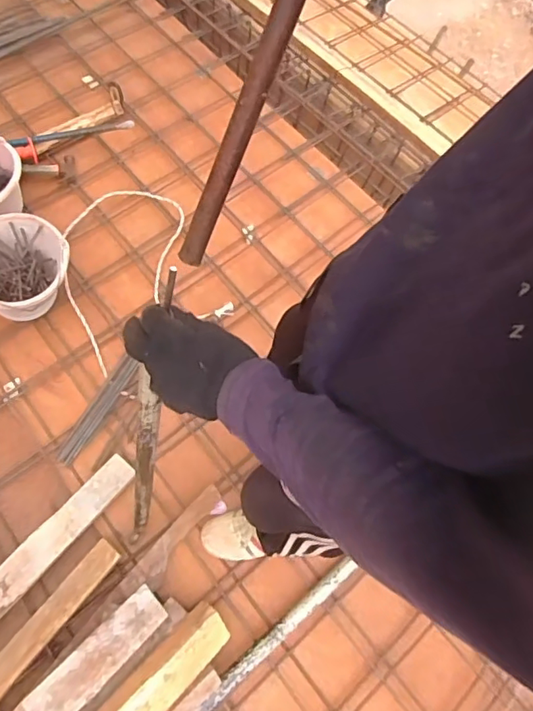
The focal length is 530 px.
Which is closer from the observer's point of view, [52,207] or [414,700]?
[414,700]

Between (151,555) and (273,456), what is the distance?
2.655ft

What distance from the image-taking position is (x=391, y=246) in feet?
1.27

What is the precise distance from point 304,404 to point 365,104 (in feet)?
5.18

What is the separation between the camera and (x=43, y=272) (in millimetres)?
1233

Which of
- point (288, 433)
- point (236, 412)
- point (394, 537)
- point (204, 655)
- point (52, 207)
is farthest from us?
point (52, 207)

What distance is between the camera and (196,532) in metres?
1.20

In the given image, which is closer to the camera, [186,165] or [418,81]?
[186,165]

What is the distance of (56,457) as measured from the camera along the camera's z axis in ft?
3.90

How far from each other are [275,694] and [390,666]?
0.780ft

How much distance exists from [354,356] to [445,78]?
188.4cm

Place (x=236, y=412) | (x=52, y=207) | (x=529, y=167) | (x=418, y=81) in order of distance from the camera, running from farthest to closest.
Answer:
(x=418, y=81), (x=52, y=207), (x=236, y=412), (x=529, y=167)

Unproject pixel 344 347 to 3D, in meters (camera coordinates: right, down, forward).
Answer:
(0.058, -0.010, 0.417)

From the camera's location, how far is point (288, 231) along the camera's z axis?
1.49 meters

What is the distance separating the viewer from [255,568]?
3.953 feet

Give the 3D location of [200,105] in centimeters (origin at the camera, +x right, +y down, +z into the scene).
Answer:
(-22.6, -85.0, 166.1)

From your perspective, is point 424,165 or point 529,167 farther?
point 424,165

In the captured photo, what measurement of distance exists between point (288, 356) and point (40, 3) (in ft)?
5.69

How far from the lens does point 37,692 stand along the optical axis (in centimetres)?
94.6

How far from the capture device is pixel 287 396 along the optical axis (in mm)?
436

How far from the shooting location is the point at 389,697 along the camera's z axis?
117.6cm

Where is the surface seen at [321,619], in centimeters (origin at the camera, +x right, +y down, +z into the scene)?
(10.0, 51.8, 115.9)

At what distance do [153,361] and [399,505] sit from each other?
0.784 feet
